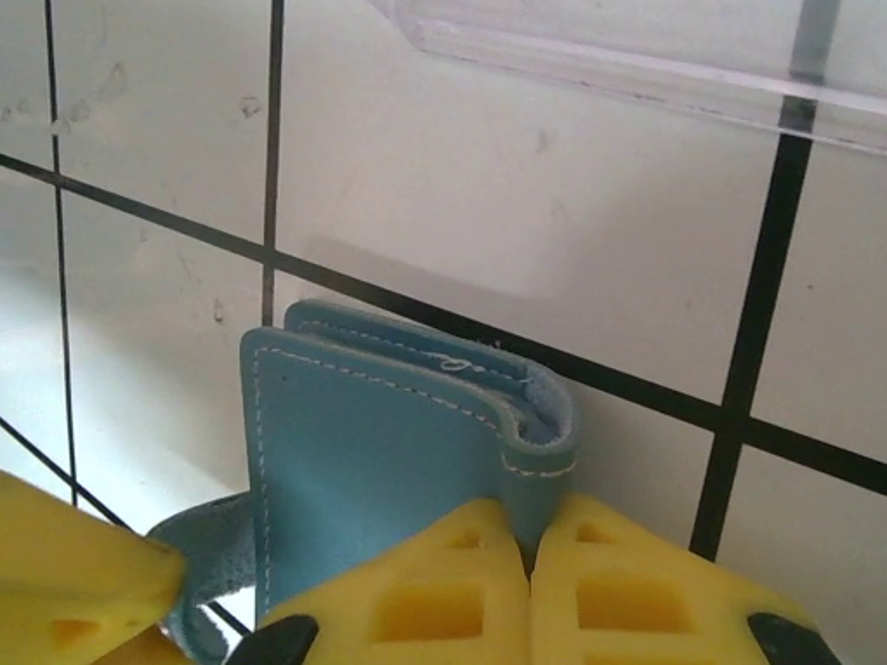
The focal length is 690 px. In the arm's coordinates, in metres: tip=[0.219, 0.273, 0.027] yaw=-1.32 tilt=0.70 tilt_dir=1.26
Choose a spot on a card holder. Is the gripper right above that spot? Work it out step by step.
Card holder: pixel (393, 457)
Going straight down, the gripper lands at: (589, 501)
Error right in the picture ≈ -0.023 m
Error up in the picture ≈ 0.008 m
Picture right, in the arm's axes = (cos(yaw), sin(yaw)) = (cos(-1.32), sin(-1.32)) = (0.248, -0.969)
Picture up, in the arm's axes = (-sin(yaw), cos(yaw)) = (0.969, 0.248)
Move = error right × picture right + error up × picture up = -0.023 × (0.248, -0.969) + 0.008 × (0.969, 0.248) = (0.002, 0.024) m
New position = tip + move = (0.219, 0.273) + (0.002, 0.024) = (0.221, 0.297) m
Length of the move = √(0.002² + 0.024²) = 0.024 m
Lined up (within 0.02 m)? 0.024 ≥ 0.02, so no
